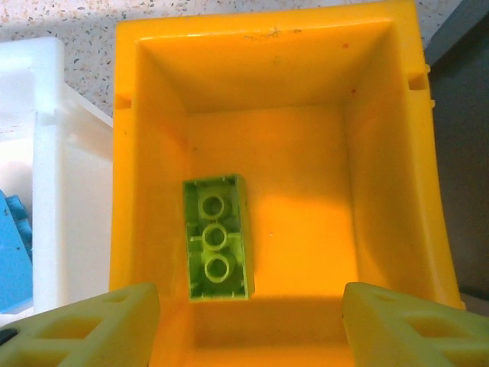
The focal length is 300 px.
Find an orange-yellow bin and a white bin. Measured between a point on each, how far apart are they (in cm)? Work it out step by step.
Orange-yellow bin: pixel (267, 27), depth ≈ 11.6 cm
White bin: pixel (46, 92), depth ≈ 11.7 cm
Gap across the image ≈ 9.0 cm
Depth gap = 11.7 - 11.6 = 0.1 cm
Distance = √(gap across the image² + depth gap²) = √(9.0² + 0.1²) = 9.0 cm
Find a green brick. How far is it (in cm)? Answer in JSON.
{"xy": [217, 237], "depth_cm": 15.7}
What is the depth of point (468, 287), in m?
0.14
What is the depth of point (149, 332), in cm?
8.5
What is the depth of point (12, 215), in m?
0.16
